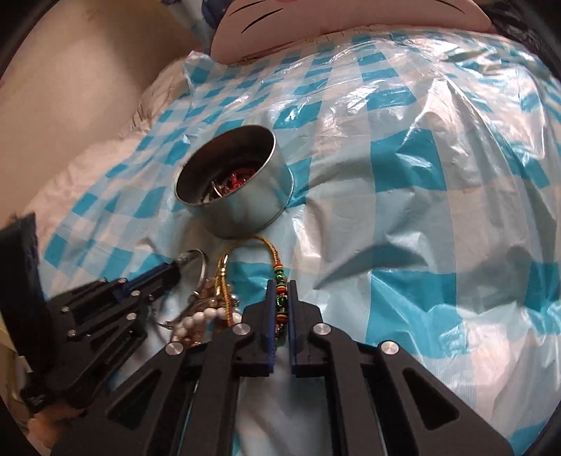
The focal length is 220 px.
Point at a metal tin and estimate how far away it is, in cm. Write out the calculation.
Pixel: (242, 213)
Endpoints: (201, 218), (277, 144)
Size in the image = √((277 − 201)² + (218 − 144)²) = 106 px
Real size ≈ 8.1 cm
Distance = focal length × real size ÷ size in the image = 220 × 8.1 ÷ 106 = 16.8 cm
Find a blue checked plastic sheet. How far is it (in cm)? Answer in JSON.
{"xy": [419, 227], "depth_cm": 11.3}
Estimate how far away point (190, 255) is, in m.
0.181
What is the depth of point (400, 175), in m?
0.129
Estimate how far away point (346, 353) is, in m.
0.064
